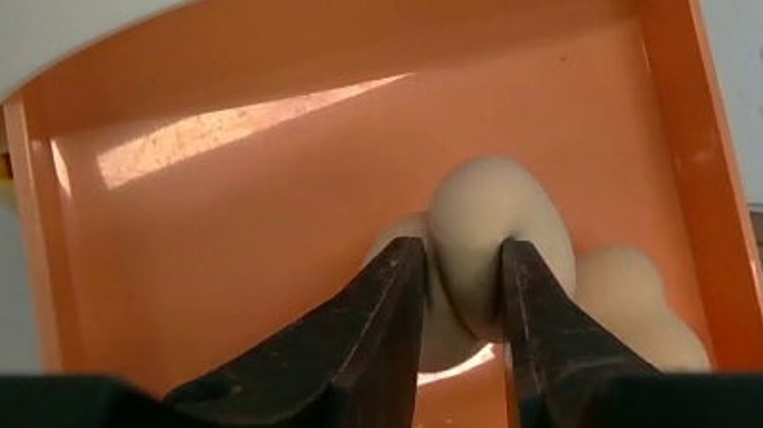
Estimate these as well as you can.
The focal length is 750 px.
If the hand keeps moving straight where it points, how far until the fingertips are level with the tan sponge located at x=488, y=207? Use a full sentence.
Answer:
The fingertips would come level with the tan sponge located at x=488, y=207 after a forward move of 0.6 cm.
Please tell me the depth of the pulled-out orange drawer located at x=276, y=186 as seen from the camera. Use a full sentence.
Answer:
Seen from the camera, the pulled-out orange drawer located at x=276, y=186 lies at a depth of 20.4 cm.
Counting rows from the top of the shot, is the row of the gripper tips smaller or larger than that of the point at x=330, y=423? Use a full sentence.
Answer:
The row number is smaller for the gripper tips.
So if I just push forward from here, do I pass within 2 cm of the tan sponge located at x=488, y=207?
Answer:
yep
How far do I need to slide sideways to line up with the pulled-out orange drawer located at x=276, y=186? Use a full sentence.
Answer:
Centering the tool tip on the pulled-out orange drawer located at x=276, y=186 calls for a sideways translation of 5.3 cm to the left.
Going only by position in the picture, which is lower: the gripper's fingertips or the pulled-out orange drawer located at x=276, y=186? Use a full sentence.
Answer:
The gripper's fingertips are lower in the picture.
